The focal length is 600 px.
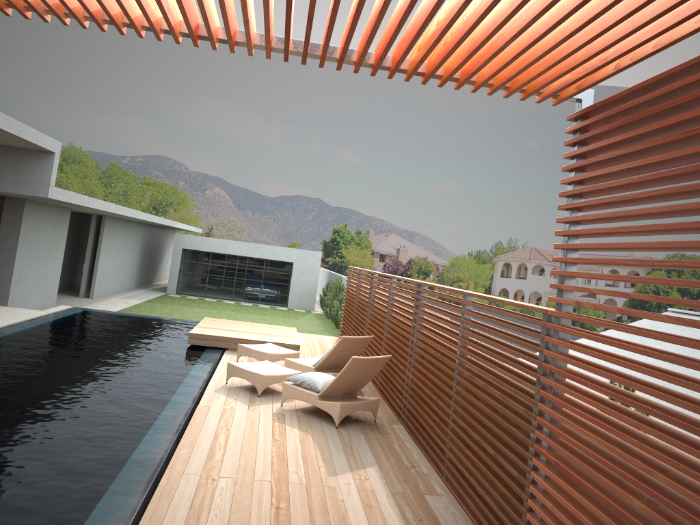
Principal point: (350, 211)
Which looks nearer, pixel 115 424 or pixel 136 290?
pixel 115 424

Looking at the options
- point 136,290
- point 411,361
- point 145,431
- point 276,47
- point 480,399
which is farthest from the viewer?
point 136,290

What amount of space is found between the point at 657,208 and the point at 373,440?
4.54 meters

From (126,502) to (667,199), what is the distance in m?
4.00

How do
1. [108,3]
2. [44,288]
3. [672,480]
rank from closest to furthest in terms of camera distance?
[672,480], [108,3], [44,288]

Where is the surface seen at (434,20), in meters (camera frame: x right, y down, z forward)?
(0.45, -1.02, 3.22)

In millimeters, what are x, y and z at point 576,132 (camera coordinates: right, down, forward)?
(1475, -517, 3931)

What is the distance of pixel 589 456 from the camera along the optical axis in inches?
134

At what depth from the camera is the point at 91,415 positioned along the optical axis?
6.15m

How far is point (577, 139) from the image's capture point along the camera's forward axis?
3824mm

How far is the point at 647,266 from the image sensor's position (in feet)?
9.84

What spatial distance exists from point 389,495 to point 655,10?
13.6 ft

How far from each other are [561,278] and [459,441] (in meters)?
2.14

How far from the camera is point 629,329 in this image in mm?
3010

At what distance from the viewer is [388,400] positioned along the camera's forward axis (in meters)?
8.43

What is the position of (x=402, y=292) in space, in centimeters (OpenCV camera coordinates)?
(72, 110, 825)

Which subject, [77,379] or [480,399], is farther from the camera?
[77,379]

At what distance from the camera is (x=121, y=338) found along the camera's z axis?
1078 cm

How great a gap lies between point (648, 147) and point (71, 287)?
2406 cm

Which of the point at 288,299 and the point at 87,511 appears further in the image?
the point at 288,299

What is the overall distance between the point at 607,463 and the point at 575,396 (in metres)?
0.45

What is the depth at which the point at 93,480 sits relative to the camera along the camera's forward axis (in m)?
4.58

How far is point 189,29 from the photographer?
11.3 ft
